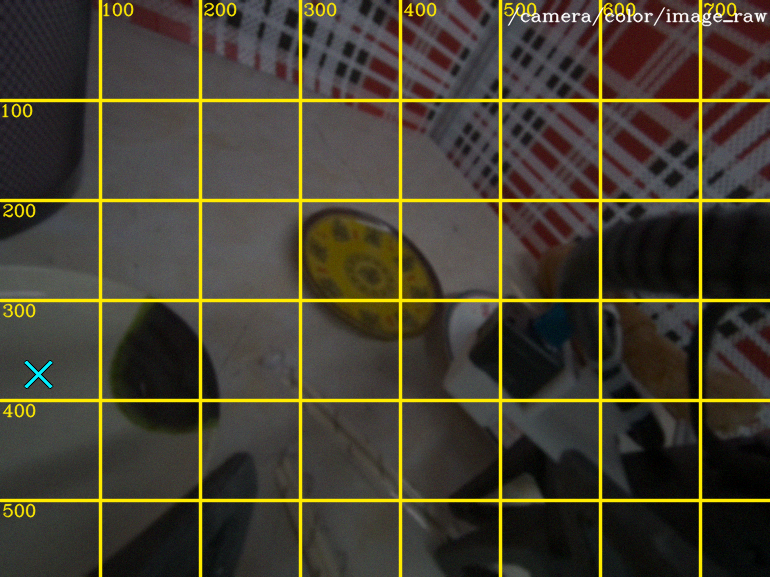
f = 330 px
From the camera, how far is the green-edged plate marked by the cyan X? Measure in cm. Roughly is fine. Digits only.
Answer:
14
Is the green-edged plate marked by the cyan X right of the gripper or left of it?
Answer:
left
